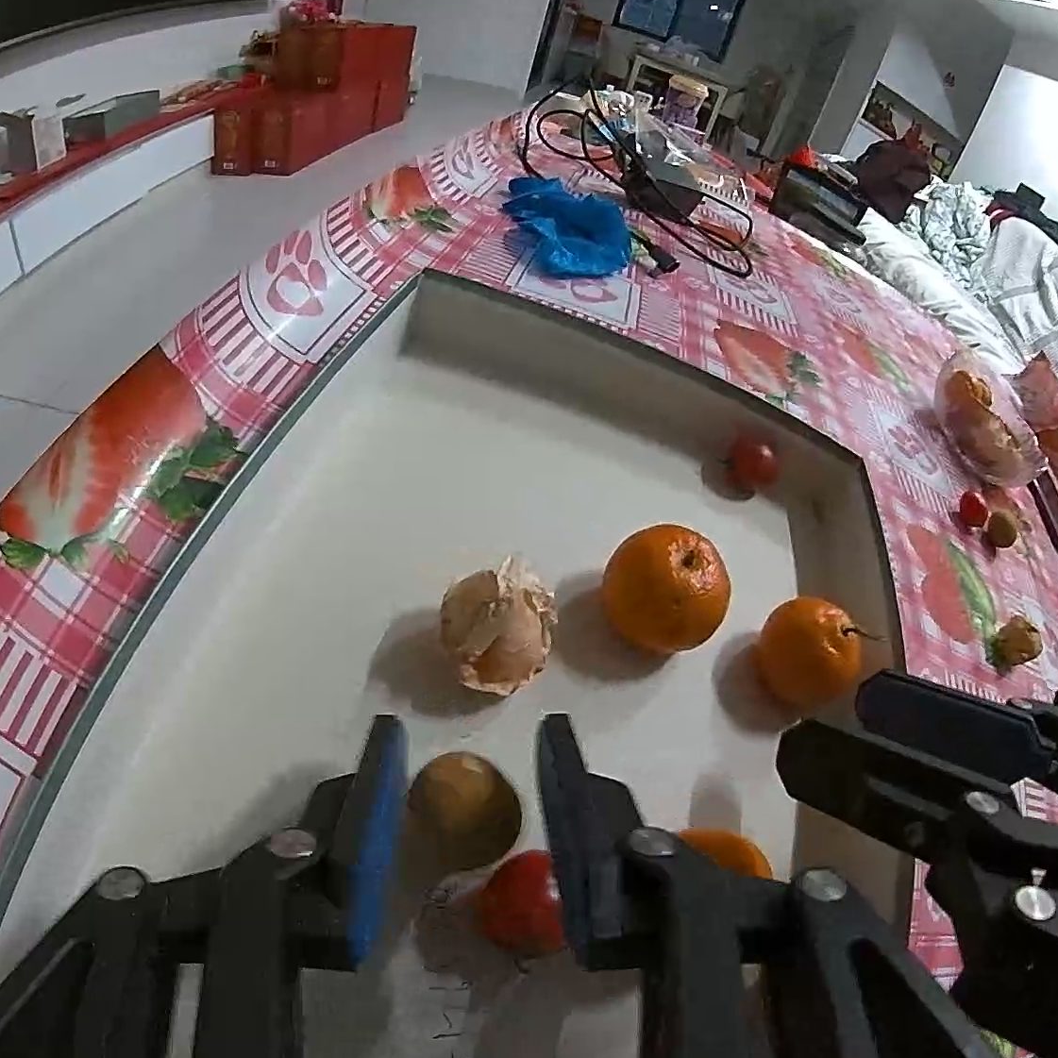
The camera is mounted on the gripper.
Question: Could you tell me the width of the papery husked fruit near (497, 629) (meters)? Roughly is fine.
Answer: About 0.03 meters, judging by the image.

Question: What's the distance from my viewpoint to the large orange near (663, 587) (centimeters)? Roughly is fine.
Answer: I'd say 15 centimeters.

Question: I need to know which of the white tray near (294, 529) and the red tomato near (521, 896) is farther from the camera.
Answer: That would be the white tray.

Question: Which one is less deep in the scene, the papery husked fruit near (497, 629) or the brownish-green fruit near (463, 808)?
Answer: Pretty sure it's the brownish-green fruit.

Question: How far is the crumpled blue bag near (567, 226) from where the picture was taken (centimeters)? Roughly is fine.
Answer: It's 33 centimeters away.

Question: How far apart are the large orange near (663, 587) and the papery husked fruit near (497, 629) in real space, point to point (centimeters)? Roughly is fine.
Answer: I'd say 5 centimeters.

